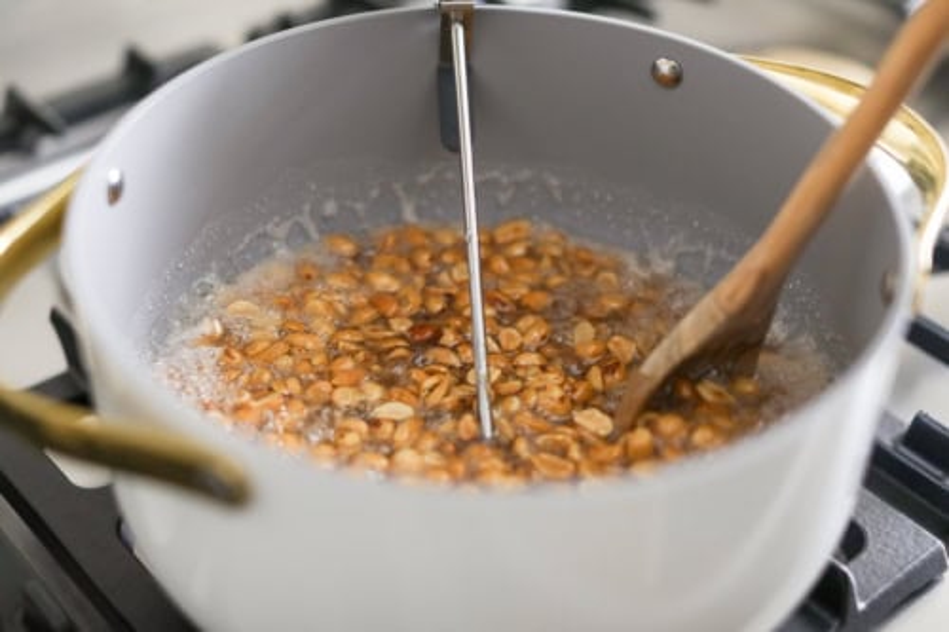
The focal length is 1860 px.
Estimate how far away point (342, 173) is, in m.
0.619
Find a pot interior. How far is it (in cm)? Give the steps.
Pixel: (532, 162)
Edge pixels: (88, 173), (868, 173)
Size in pixels = 868 − 88 = 780 px
Physical size ≈ 24.5 cm
Depth = focal length × physical size / size in pixels = 1860 × 24.5 / 780 = 58.4 cm
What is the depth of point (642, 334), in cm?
59.4
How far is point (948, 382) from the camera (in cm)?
61.3
